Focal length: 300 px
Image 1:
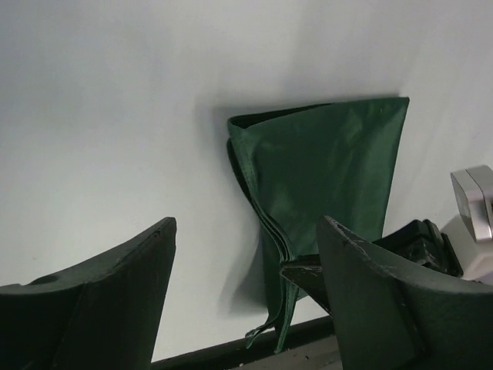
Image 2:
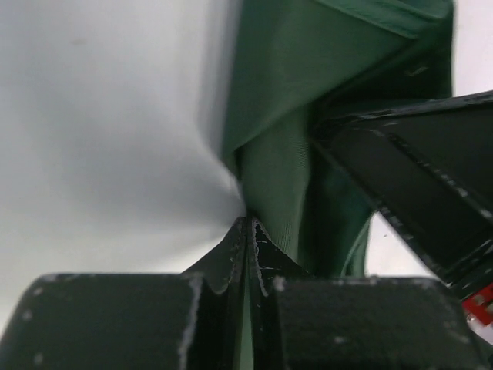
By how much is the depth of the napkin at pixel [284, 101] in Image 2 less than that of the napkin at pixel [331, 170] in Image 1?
196 mm
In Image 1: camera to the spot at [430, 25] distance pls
324 mm
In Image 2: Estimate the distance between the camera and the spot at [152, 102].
103 mm
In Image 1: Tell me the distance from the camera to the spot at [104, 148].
196 mm
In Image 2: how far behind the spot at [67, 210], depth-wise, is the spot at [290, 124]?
31 mm
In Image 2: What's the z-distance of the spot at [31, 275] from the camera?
103 mm
